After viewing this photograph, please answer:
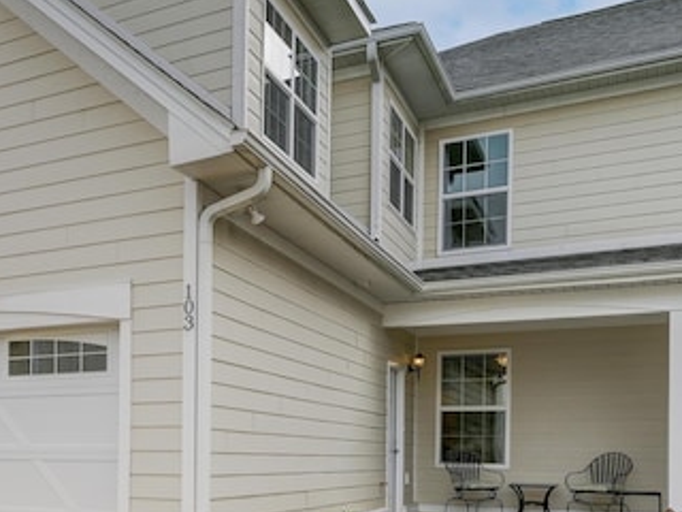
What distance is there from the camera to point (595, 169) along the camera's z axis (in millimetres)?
11655

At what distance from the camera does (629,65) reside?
11.2m

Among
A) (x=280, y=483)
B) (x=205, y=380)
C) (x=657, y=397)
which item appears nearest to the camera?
(x=205, y=380)

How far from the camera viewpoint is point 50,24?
6899mm

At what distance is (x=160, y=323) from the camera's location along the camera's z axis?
639cm

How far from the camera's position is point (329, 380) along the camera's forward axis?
9.11 meters

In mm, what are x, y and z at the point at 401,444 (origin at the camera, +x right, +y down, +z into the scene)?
(778, 2477, 11873)

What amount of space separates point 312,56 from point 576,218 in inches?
169

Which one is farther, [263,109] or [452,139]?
[452,139]

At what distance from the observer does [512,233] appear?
11924 mm

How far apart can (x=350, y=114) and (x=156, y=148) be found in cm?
474

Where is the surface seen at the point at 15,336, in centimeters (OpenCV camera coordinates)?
(-268, 66, 712)

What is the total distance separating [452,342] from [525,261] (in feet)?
5.62

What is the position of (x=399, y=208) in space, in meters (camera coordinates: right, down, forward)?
(0.74, -0.62, 11.58)

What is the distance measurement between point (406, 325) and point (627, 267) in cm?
264

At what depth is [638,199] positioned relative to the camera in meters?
11.4

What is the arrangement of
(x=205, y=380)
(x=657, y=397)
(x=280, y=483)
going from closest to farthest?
(x=205, y=380), (x=280, y=483), (x=657, y=397)

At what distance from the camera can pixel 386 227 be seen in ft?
35.5

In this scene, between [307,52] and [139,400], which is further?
[307,52]

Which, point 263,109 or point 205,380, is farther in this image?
point 263,109

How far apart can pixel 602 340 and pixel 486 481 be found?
7.79 ft

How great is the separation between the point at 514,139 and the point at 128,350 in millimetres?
7188

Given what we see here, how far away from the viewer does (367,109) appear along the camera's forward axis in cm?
1087
